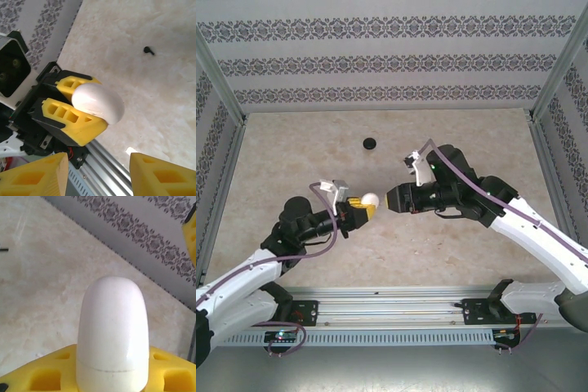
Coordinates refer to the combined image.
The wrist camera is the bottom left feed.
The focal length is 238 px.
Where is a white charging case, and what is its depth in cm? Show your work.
Position in the image: (112, 337)
Edge pixels: (76, 345), (149, 345)
Size in pixels = 149 − 76 = 73 px
Real size ≈ 2.0 cm
Depth = focal length × real size / size in pixels = 238 × 2.0 / 73 = 6.5 cm
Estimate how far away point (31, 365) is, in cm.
7.0
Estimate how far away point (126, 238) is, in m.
0.784
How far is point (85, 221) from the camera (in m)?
0.831
